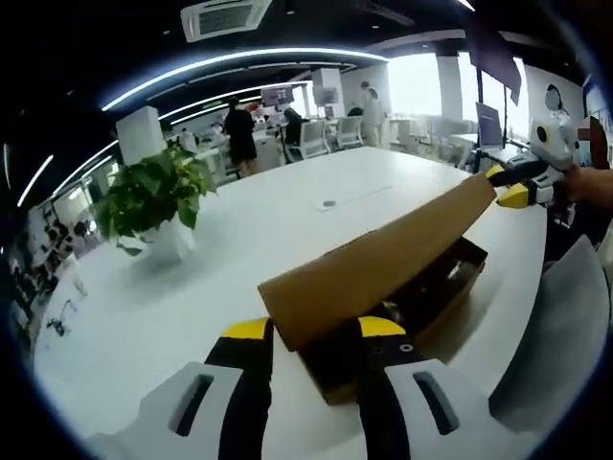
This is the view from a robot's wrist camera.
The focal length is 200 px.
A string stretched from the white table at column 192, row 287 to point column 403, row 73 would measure 6.065 m.
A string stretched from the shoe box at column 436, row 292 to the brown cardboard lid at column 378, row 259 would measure 0.171 m.
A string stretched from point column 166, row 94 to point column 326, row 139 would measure 4.371 m.
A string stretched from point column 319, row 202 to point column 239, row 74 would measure 5.856 m.
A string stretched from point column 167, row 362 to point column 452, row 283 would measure 0.467 m.
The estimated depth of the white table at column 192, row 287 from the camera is 0.375 m.
